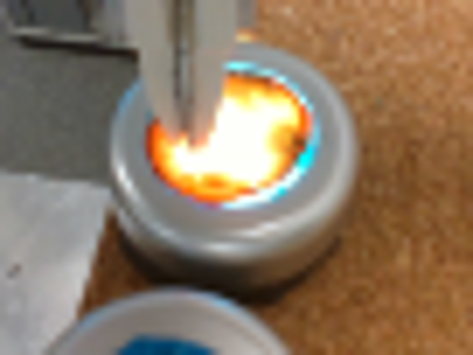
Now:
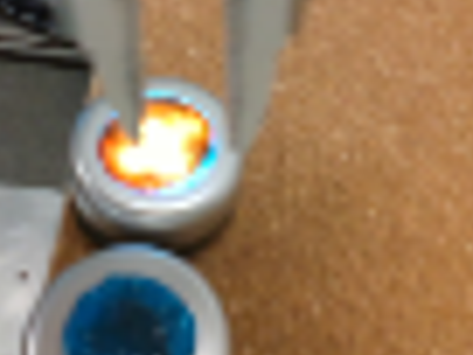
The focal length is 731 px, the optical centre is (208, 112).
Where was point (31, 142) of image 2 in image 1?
hidden
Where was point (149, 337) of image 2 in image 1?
out of view
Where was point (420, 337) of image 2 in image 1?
out of view
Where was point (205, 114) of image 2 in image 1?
[301, 97]
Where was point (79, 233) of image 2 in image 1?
[123, 258]
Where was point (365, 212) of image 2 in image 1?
out of view
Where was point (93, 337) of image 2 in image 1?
out of view
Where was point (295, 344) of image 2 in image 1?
out of view
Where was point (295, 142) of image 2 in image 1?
[433, 138]
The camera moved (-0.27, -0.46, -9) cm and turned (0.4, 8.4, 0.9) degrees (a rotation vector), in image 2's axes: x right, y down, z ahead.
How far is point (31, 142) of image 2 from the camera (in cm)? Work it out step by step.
Match in image 1: hidden, so can't triangulate
Depth by eye ≈ 178.2 cm
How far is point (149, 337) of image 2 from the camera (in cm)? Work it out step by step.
Match in image 1: out of view, so can't triangulate
Depth by eye ≈ 23.0 cm
